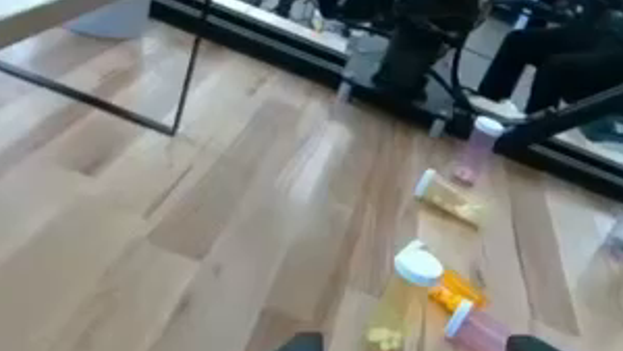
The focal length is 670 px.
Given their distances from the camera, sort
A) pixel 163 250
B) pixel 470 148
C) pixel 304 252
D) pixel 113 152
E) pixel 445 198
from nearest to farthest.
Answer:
pixel 163 250 < pixel 304 252 < pixel 113 152 < pixel 445 198 < pixel 470 148

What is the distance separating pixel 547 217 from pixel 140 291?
0.413m

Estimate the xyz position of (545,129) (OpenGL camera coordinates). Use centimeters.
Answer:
(25.1, 4.9, -71.4)

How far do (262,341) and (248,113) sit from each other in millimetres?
296

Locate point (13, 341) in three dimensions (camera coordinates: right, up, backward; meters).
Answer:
(-0.136, -0.076, -0.312)

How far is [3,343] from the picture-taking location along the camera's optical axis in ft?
1.012

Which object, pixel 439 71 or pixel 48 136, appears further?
pixel 439 71

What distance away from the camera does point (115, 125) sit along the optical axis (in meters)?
0.523

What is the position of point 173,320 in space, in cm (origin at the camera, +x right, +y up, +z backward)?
(-7.2, -7.7, -35.5)

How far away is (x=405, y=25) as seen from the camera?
0.722 meters

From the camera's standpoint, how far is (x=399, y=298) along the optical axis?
0.425m

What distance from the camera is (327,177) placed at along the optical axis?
1.836 ft

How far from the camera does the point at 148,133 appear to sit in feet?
1.732

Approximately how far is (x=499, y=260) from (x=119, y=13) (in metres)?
0.417

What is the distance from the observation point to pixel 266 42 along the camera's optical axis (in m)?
0.761

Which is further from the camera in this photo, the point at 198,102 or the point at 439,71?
the point at 439,71

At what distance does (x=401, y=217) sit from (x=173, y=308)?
23.0cm

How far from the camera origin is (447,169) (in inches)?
25.71

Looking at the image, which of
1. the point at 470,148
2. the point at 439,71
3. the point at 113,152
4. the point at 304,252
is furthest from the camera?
the point at 439,71

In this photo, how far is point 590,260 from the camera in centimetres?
57.8

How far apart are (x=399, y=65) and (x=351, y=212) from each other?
26.4 cm

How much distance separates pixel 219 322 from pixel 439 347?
0.137 meters

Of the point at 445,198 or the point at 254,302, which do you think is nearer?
the point at 254,302
